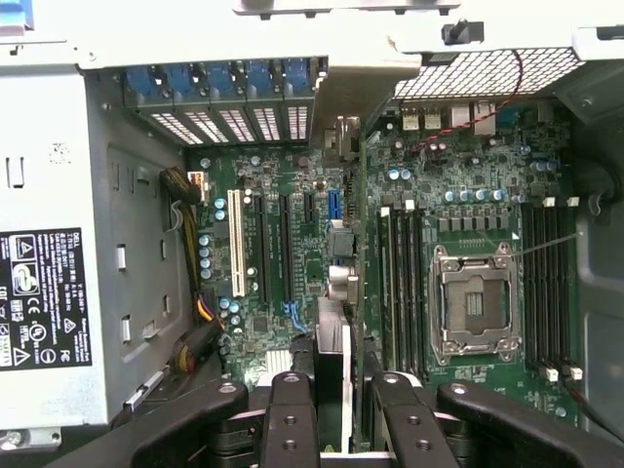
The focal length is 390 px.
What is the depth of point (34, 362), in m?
0.176
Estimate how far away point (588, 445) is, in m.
0.080
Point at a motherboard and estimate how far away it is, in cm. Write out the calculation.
Pixel: (469, 282)
Edges: (201, 270), (574, 262)
Apparent size = √((574 - 201)² + (270 - 262)²) = 373 px
Actual size ≈ 31.7 cm
Distance = focal length × actual size / apparent size = 390 × 31.7 / 373 = 33.1 cm
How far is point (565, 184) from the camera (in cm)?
32.5
